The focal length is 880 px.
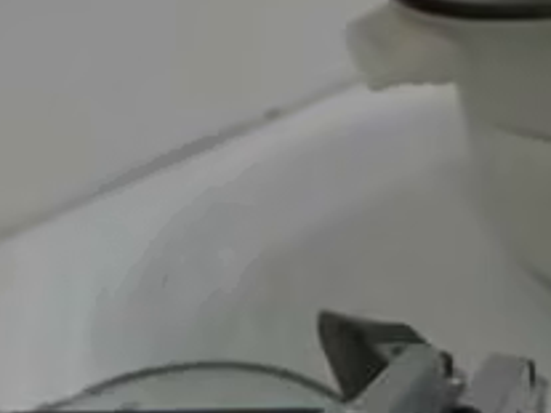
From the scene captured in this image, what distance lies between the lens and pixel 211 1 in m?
0.70

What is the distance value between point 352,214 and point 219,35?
22.8 cm

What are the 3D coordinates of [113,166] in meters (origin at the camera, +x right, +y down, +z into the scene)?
(-0.140, -0.034, 0.743)

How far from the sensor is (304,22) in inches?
28.38

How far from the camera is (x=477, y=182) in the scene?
1.773ft

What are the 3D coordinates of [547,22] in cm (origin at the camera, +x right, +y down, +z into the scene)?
(9.1, -6.4, 31.9)

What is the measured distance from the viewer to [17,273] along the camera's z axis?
66.0cm

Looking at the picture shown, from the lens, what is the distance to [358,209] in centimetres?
56.6

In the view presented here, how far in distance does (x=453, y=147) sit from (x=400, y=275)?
130 millimetres

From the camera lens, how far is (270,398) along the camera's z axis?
1.443ft

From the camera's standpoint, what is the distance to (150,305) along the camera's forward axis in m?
0.55

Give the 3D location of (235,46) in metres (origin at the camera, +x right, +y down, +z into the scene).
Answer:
(-0.034, -0.131, 0.719)

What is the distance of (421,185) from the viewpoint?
56.0 cm

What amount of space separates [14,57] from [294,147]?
0.781 ft

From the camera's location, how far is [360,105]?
697 mm

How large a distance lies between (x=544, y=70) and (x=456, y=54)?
4.0cm

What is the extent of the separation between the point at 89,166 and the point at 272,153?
166mm
